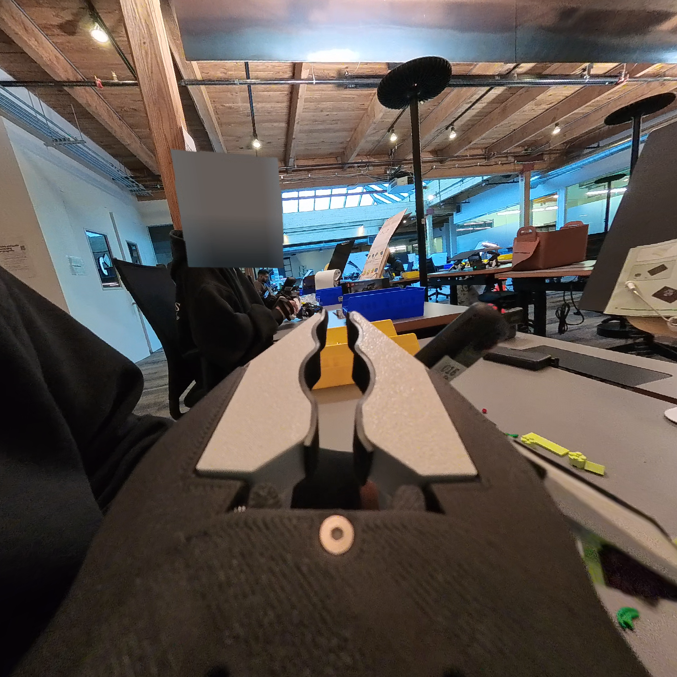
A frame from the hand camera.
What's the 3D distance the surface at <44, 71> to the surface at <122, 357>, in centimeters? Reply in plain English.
495.3 centimetres
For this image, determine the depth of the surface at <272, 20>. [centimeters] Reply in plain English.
188.7 centimetres or so.
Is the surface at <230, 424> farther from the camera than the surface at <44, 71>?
No
